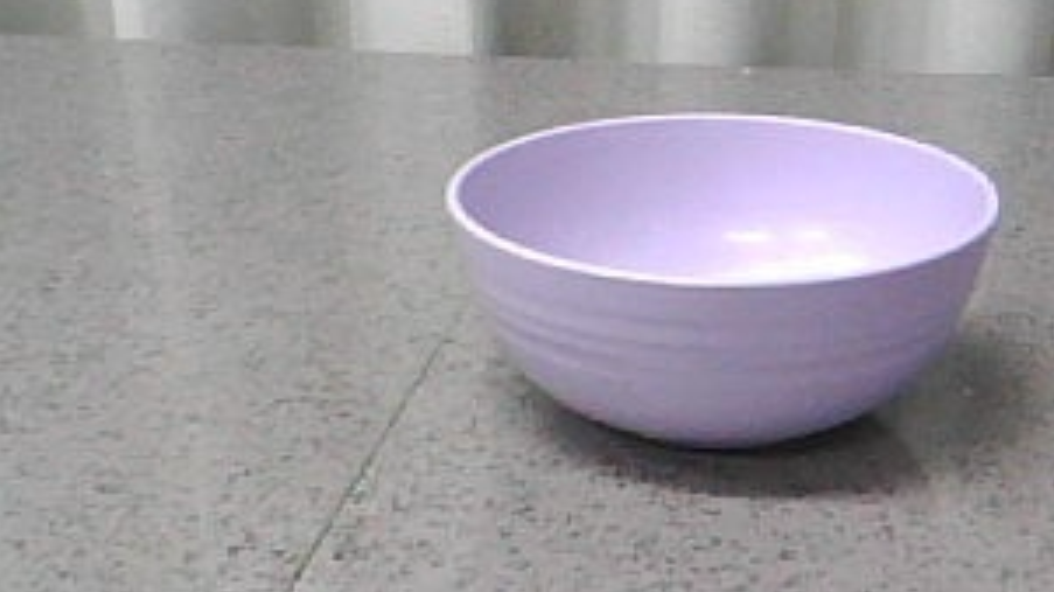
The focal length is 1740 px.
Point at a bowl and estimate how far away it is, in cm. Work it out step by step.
Position in the image: (709, 320)
Endpoints: (477, 280), (975, 280)
Span in pixels = 975 - 477 = 498 px
Real span: about 11.2 cm
Distance = focal length * real span / span in pixels = 1740 * 11.2 / 498 = 39.1 cm
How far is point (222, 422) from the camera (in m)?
0.432
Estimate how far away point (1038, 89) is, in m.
0.737
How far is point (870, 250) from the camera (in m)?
0.464
